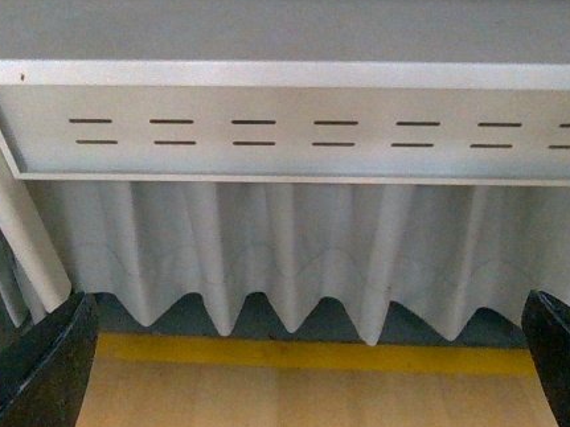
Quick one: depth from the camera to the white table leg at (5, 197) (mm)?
556

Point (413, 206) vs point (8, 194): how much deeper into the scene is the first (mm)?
173

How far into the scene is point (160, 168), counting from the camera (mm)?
567

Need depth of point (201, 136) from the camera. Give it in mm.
544

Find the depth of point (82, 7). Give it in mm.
433

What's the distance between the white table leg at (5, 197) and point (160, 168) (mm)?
172

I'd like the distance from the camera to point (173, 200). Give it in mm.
720

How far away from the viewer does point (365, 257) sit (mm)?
731

